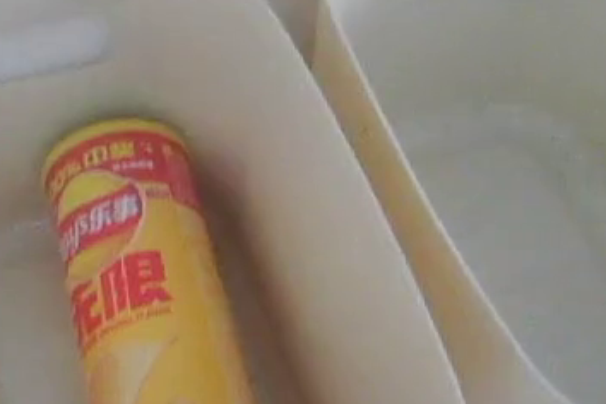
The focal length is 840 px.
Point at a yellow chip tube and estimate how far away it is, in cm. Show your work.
Pixel: (129, 343)
Edges: (84, 372), (239, 342)
Size in pixels = sqrt((239 - 84)^2 + (372 - 342)^2) = 158 px
Physical size ≈ 6.4 cm
Distance from the camera = focal length * physical size / size in pixels = 840 * 6.4 / 158 = 34.0 cm
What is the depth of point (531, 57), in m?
0.432
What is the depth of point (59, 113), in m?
0.377
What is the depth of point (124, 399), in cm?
32.4
